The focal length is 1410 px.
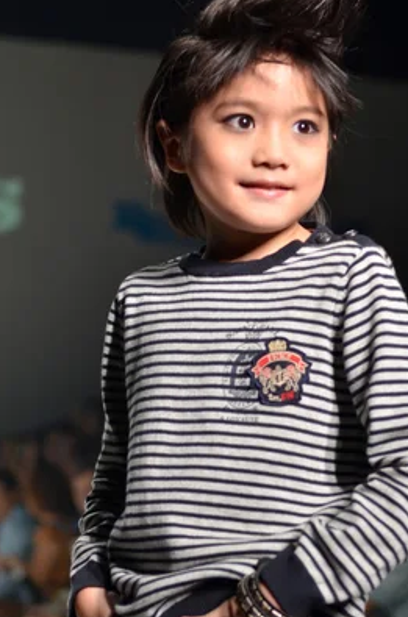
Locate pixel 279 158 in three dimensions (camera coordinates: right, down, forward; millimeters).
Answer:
(65, -129, 1214)

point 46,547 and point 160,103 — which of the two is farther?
point 46,547

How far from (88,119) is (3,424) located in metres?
0.91

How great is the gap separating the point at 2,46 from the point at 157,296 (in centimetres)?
283

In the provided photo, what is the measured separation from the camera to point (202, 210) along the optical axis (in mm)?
1349

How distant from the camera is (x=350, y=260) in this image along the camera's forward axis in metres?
1.19

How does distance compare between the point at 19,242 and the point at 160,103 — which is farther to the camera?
the point at 19,242

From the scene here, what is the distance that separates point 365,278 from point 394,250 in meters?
2.78

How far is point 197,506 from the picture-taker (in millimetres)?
1184

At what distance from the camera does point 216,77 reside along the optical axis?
1.24 m

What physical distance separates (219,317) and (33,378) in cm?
286

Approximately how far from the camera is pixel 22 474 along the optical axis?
159 inches

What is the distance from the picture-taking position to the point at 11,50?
399 cm

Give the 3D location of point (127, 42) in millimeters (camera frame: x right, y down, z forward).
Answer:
(-214, -742, 3931)

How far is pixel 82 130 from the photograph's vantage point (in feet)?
13.2

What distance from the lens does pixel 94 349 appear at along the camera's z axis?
400 centimetres

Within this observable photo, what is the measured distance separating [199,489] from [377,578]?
0.17 m

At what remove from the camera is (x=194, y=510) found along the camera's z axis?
118cm

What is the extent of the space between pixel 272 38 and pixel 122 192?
282 centimetres

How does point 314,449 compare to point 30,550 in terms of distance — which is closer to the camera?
point 314,449

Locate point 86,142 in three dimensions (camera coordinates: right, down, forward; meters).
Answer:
(-0.33, -0.47, 4.03)
